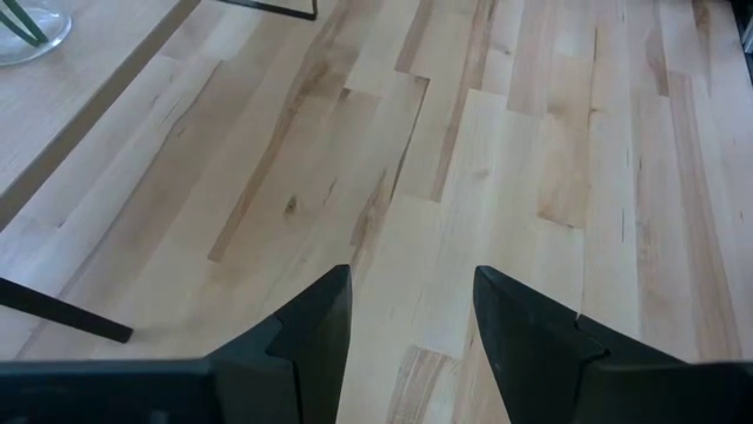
Prompt: Am I, at my fingertips, closer than 50 cm to the green stem at (40, 37)?
(A) No (B) Yes
Response: (B)

